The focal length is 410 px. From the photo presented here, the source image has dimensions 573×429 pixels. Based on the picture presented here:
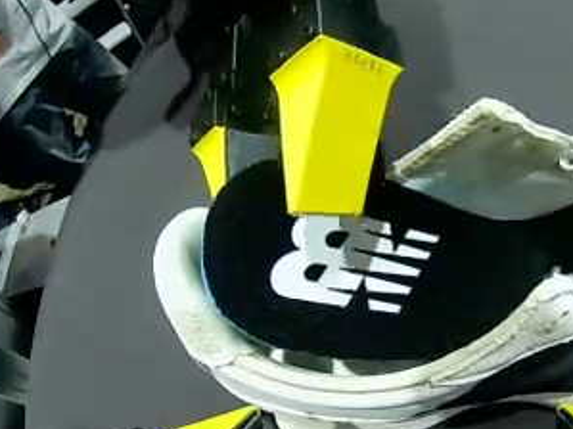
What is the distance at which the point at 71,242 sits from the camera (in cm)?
35.0

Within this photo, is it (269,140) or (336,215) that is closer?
(336,215)

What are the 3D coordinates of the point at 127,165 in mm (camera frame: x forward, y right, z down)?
(380, -159, -50)

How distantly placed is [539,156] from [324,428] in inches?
5.90

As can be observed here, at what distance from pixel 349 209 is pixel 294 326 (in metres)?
0.038

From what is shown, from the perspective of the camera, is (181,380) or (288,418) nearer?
(288,418)

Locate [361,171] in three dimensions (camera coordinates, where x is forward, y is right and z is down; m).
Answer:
(0.099, 0.018, -0.011)

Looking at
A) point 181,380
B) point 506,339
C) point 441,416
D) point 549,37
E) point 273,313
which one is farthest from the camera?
point 549,37

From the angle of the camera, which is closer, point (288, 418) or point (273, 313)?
point (273, 313)

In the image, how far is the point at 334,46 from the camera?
91 mm

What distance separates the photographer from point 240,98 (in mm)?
130

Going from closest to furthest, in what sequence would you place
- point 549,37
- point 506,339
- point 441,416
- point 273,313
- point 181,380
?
point 506,339
point 273,313
point 441,416
point 181,380
point 549,37

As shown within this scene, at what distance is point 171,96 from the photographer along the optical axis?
42.6 cm

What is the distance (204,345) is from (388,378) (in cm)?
5.6

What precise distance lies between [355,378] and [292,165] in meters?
0.065

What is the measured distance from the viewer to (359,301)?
0.390 feet

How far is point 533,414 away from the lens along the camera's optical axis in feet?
0.488

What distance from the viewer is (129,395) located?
23.7 cm

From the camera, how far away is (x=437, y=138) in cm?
12.6

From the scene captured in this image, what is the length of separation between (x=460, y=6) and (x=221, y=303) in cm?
41.1

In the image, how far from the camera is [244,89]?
0.130m

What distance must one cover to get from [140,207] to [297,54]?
0.270 meters

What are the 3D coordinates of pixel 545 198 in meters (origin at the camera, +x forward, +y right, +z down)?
(0.125, 0.092, -0.008)
